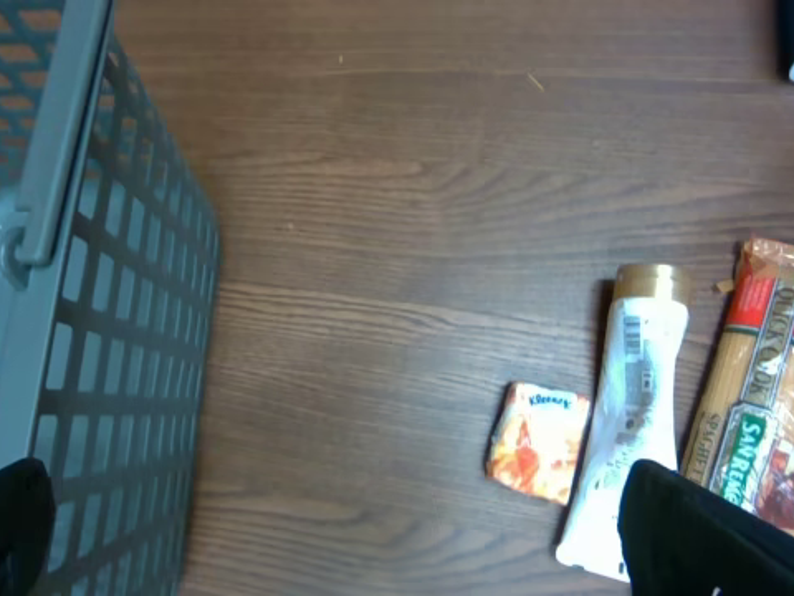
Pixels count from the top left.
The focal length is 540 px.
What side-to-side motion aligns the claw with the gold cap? right: 22 cm
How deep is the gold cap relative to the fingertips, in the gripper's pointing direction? ~26 cm
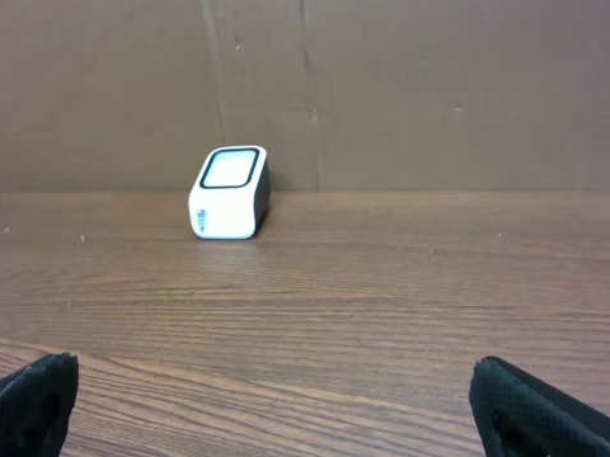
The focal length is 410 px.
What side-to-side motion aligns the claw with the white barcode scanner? left: 6 cm
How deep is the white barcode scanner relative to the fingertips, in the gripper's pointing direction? ~42 cm
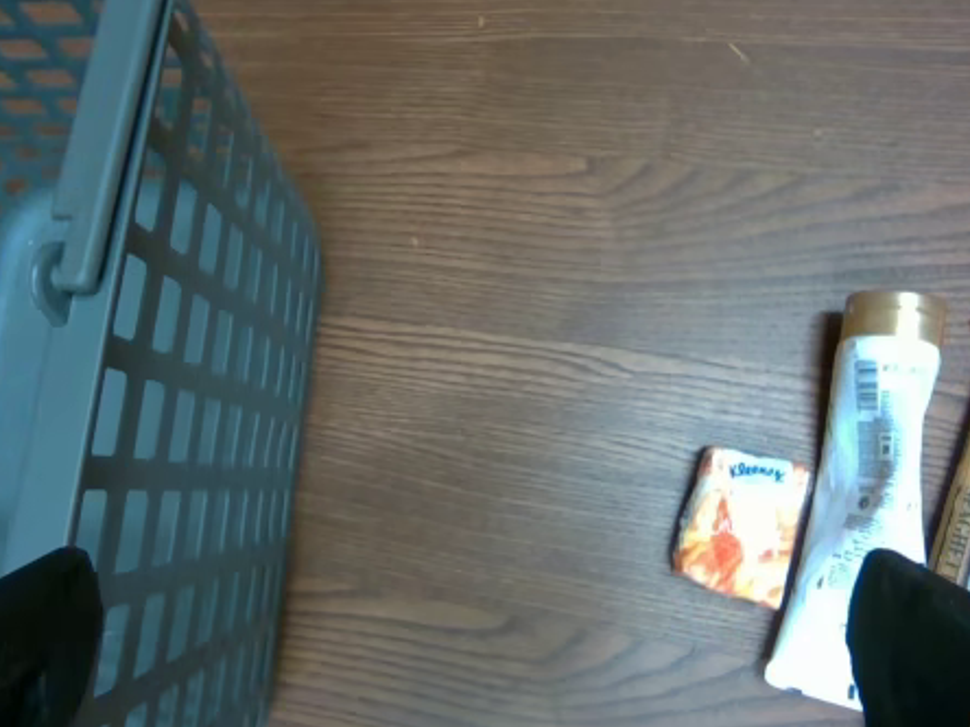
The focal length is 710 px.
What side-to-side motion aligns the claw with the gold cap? right: 22 cm
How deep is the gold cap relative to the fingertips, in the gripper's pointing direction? ~26 cm
